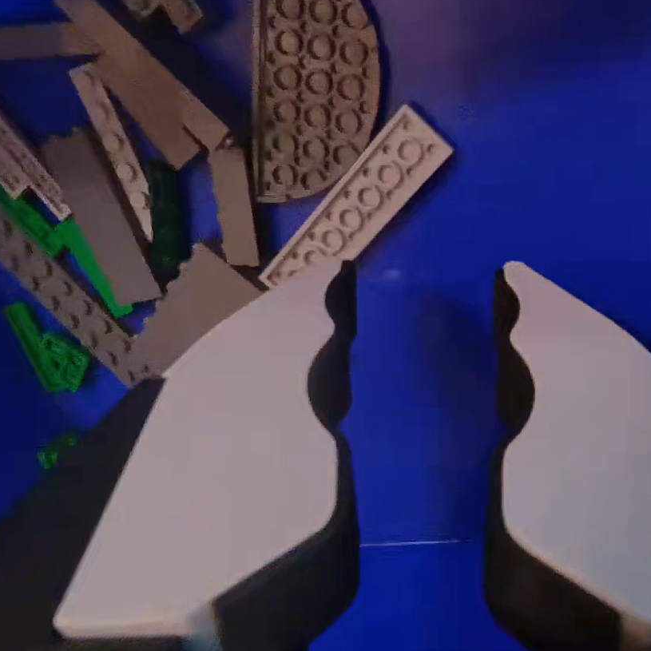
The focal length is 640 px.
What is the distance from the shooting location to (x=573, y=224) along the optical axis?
0.15 m

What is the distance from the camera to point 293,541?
7.1 cm

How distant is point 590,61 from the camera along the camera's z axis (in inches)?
5.31

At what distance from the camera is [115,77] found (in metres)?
0.17
